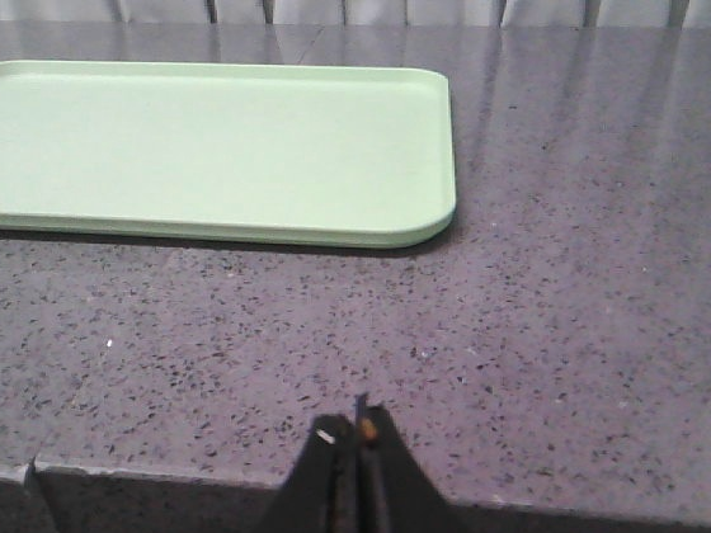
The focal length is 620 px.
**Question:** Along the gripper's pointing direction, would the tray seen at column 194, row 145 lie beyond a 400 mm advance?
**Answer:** No

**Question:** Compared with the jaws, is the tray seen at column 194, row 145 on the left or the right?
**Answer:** Left

